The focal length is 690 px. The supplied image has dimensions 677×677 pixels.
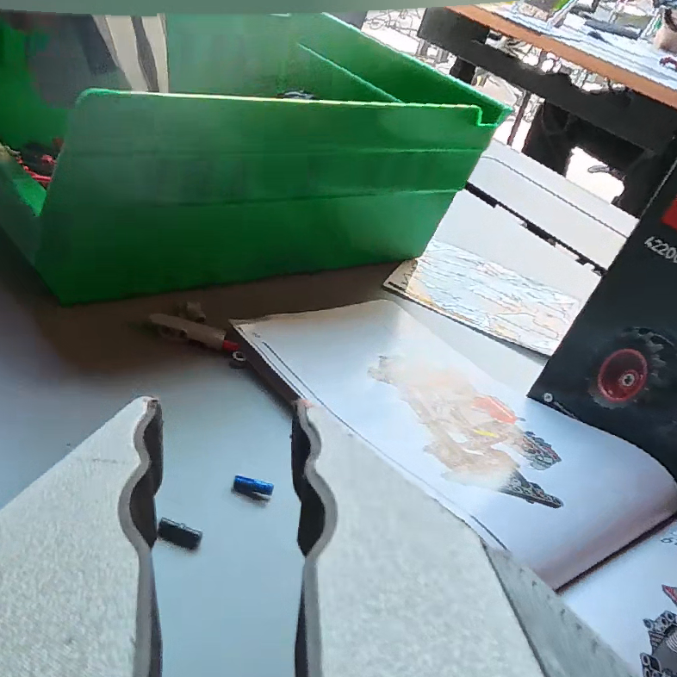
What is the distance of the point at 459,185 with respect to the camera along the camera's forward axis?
483 millimetres

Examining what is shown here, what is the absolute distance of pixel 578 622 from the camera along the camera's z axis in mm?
83

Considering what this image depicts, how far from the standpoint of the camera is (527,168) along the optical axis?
803 millimetres

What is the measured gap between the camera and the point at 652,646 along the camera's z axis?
245 millimetres

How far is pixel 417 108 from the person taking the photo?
408mm

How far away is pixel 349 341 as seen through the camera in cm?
38.0

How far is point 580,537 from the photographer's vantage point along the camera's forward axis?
0.922 feet

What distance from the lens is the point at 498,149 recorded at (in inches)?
32.62
